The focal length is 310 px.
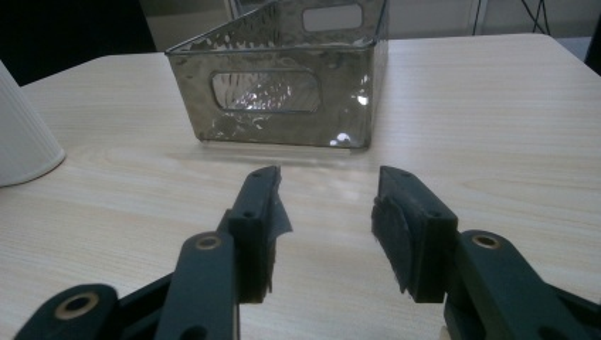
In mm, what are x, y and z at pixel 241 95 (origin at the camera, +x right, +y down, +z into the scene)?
(-44, -56, 233)

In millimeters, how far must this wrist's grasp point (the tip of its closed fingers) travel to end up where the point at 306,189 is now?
95

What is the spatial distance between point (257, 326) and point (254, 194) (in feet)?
0.270

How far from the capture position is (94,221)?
0.209 m

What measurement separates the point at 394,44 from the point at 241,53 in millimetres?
305

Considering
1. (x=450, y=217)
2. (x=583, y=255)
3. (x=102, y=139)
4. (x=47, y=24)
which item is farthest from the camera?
(x=47, y=24)

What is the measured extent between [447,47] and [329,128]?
282 millimetres

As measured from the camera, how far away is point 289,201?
199mm

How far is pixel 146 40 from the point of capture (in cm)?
134.0

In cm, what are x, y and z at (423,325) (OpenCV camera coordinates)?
(5.1, 6.5, 12.7)

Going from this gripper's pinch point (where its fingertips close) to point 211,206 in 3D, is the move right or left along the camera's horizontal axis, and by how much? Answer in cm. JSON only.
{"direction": "left", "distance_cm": 6.8}

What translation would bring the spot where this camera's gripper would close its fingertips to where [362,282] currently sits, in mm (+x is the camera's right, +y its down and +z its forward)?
(21, 47, 34)

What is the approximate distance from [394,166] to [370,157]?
19 mm

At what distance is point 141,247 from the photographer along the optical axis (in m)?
0.184

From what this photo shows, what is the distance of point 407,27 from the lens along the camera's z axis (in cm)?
141.4

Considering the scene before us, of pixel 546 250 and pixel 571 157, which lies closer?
pixel 546 250

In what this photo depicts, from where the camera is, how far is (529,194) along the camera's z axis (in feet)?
0.583

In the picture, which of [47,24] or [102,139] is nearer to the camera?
[102,139]

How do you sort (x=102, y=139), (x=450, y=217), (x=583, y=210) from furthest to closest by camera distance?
(x=102, y=139), (x=583, y=210), (x=450, y=217)

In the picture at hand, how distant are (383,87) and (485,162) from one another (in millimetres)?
148

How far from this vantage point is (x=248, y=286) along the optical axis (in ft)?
0.245

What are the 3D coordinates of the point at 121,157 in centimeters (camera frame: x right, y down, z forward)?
(-16.1, -1.1, 27.5)

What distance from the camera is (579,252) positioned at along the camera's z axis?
14.4 centimetres

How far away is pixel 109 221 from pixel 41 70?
4.566ft

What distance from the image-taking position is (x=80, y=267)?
0.583ft

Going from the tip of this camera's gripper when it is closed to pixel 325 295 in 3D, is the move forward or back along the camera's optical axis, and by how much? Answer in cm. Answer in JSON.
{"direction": "forward", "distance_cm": 3.1}

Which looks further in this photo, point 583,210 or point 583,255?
point 583,210
